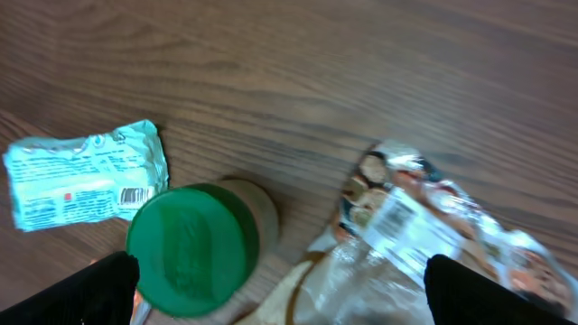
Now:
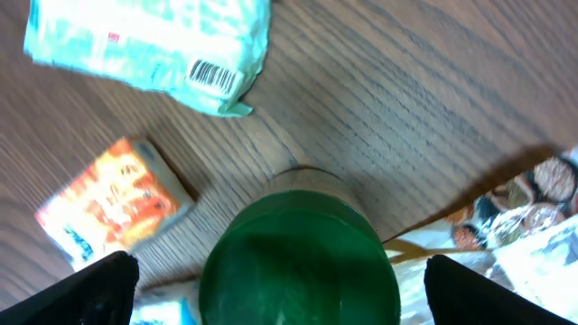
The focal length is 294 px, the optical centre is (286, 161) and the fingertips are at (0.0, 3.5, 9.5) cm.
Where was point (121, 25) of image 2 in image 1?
[70, 186]
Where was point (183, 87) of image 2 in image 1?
[119, 210]
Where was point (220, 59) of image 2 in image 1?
[135, 183]
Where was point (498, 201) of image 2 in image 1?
[349, 198]
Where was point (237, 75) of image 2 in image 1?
[150, 189]
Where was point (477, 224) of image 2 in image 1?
[343, 220]
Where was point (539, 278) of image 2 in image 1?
[390, 242]
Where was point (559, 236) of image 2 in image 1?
[390, 207]
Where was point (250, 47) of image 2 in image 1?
[152, 168]
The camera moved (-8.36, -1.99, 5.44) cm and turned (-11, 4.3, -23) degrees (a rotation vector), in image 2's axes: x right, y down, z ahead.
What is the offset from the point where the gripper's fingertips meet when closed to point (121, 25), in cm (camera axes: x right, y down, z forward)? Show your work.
Same point in image 1: (70, 186)
Lens distortion: small
Without the rotation = (70, 186) rotated by (11, -4.3, 23) degrees = (47, 31)
Parallax in x = 47 - 121 = -74 px
Pixels from centre = 47 - 286 = -239 px
Depth = (focal length * move right - pixels from centre * move ahead) / parallax = (294 * (-8.36) - (-239) * 5.44) / (-74) = (-2457.84 - (-1300.16)) / (-74) = -1157.68 / (-74) = 15.6 cm
Right of the camera = (x - centre x) * depth / focal length = (121 - 286) * 15.6 / 294 = -8.8 cm
Down from the camera = (y - centre y) * depth / focal length = (25 - 161) * 15.6 / 294 = -7.2 cm
From the fingertips = (right, down, depth) - fingertips = (-8.8, -7.2, 15.6) - (0.0, 3.5, 9.5) = (-8.8, -10.7, 6.1) cm
Would closing now pinch that exact spot? no
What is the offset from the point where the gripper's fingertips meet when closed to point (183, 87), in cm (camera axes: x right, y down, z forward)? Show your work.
Same point in image 1: (119, 210)
Lens distortion: small
Without the rotation = (119, 210) rotated by (11, -4.3, 23) degrees = (92, 78)
Parallax in x = 92 - 183 = -91 px
Pixels from centre = 92 - 286 = -194 px
Depth = (focal length * move right - pixels from centre * move ahead) / parallax = (294 * (-8.36) - (-194) * 5.44) / (-91) = (-2457.84 - (-1055.36)) / (-91) = -1402.48 / (-91) = 15.4 cm
Right of the camera = (x - centre x) * depth / focal length = (183 - 286) * 15.4 / 294 = -5.4 cm
Down from the camera = (y - centre y) * depth / focal length = (87 - 161) * 15.4 / 294 = -3.9 cm
From the fingertips = (right, down, depth) - fingertips = (-5.4, -3.9, 15.4) - (0.0, 3.5, 9.5) = (-5.4, -7.4, 5.9) cm
Would closing now pinch that exact spot? no
